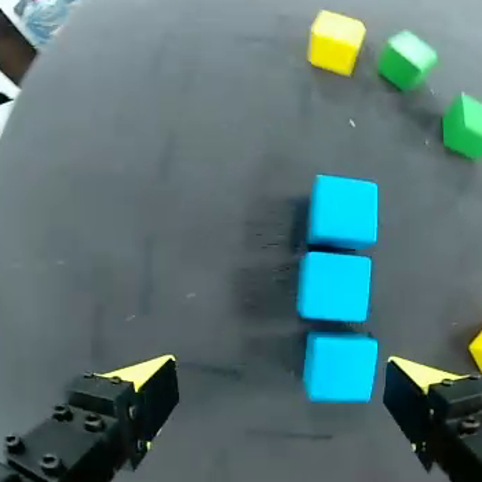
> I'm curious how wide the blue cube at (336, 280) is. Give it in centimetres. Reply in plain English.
The blue cube at (336, 280) is approximately 3.3 centimeters in width.
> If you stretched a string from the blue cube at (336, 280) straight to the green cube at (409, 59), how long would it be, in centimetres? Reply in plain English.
The direct distance between the blue cube at (336, 280) and the green cube at (409, 59) works out to 15.4 centimeters.
